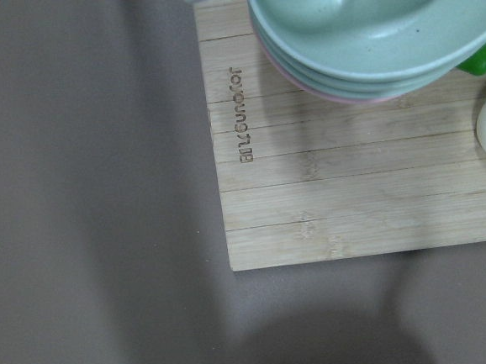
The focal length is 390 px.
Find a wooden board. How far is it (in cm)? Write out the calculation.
Pixel: (343, 181)
Opposite edges: (211, 137), (482, 104)
Size in the image = √((482 - 211)² + (137 - 104)²) = 273 px
Physical size ≈ 20.1 cm
Distance from the camera = focal length · physical size / size in the image = 390 · 20.1 / 273 = 28.7 cm
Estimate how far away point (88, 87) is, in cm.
31.0
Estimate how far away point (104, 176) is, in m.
0.318
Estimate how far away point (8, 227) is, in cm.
32.7
